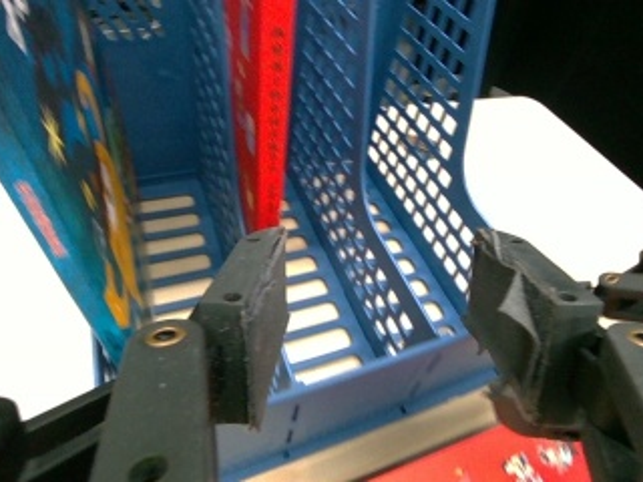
Comparing the point at [183, 209] and the point at [276, 45], the more distant object is the point at [183, 209].
Of the point at [109, 272] and the point at [611, 250], the camera is closer to the point at [109, 272].
From the camera's viewpoint, the farther of the point at [396, 197] and the point at [175, 99] is the point at [396, 197].
Measured from the camera, the point at [189, 105] is 13.8 inches away.
The point at [183, 209] and the point at [175, 99] are 3.6 inches apart.
Taking depth into account, the point at [396, 197] and the point at [276, 45] are 10.4 inches apart.
